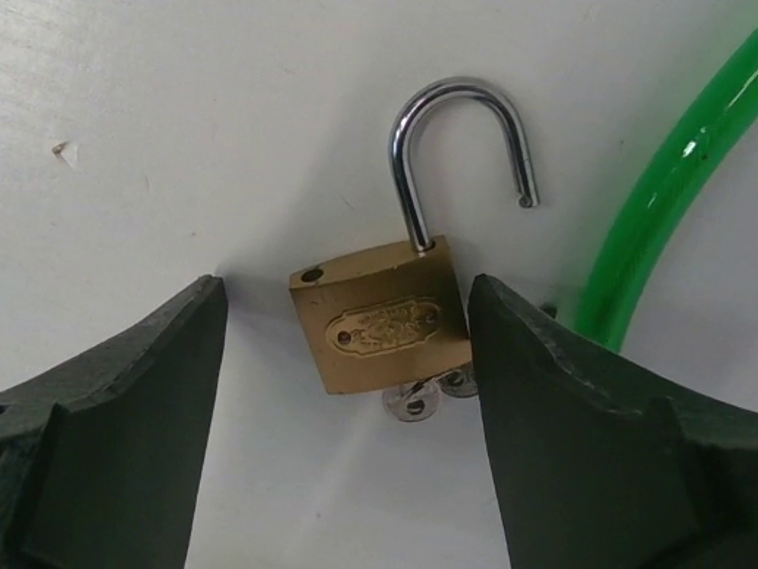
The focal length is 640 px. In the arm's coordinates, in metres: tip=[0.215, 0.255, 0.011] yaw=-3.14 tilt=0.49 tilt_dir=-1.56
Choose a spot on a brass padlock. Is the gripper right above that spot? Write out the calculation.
Brass padlock: pixel (378, 297)
Going straight down, the gripper lands at: (348, 288)
Offset right in the image ≈ 0.007 m
Offset up in the image ≈ 0.001 m
Image right, in the arm's axes = (cos(yaw), sin(yaw)) = (cos(-3.14), sin(-3.14)) = (-1.000, -0.002)
Image up, in the arm's axes = (-sin(yaw), cos(yaw)) = (0.002, -1.000)
Move = offset right × image right + offset up × image up = 0.007 × (-1.000, -0.002) + 0.001 × (0.002, -1.000) = (-0.007, -0.001) m
Goal = tip + move = (0.215, 0.255) + (-0.007, -0.001) = (0.208, 0.254) m
Length of the move = √((-0.007)² + (-0.001)²) = 0.007 m
Lined up (within 0.02 m)? 0.007 < 0.02, so yes
